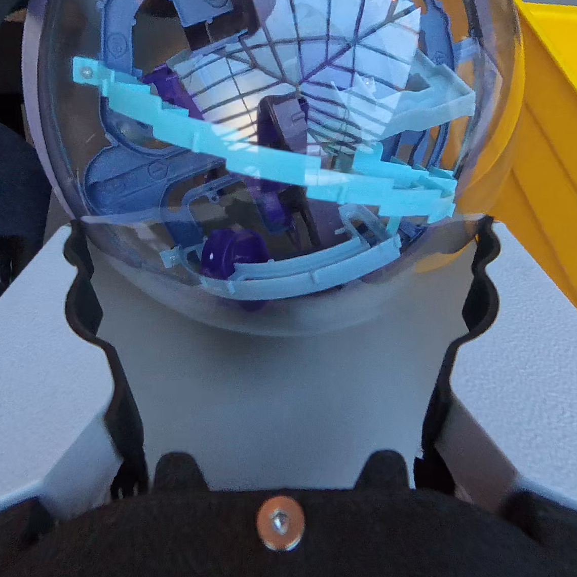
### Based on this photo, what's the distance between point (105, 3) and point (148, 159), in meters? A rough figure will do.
0.04 metres

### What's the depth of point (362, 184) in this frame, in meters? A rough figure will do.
0.09 metres

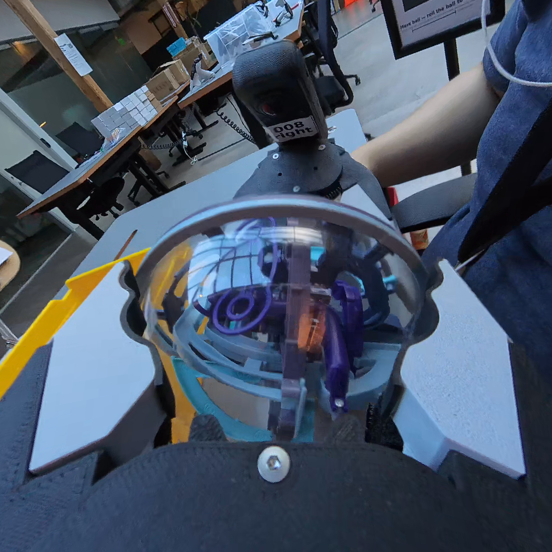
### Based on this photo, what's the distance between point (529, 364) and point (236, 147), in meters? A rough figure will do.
3.75 metres

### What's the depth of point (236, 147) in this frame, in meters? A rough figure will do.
3.41 metres

